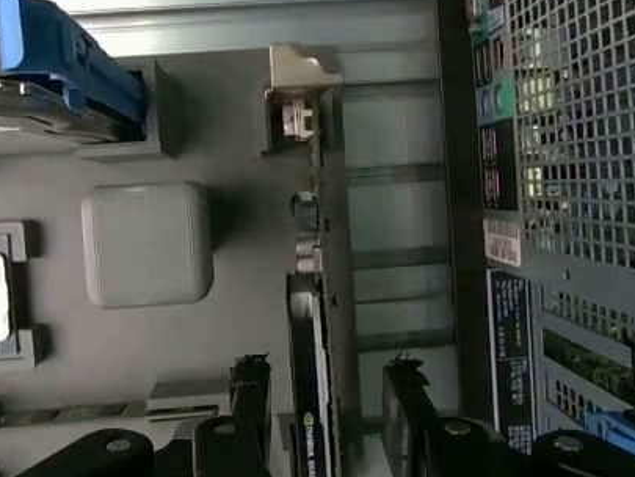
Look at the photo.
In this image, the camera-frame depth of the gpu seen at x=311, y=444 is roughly 0.22 metres.
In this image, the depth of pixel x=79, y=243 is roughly 0.28 metres.
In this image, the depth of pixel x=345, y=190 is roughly 0.29 metres.
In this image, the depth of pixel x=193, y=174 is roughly 0.28 metres.
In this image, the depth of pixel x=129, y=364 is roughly 0.29 metres.
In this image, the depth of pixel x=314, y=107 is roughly 0.20 metres.
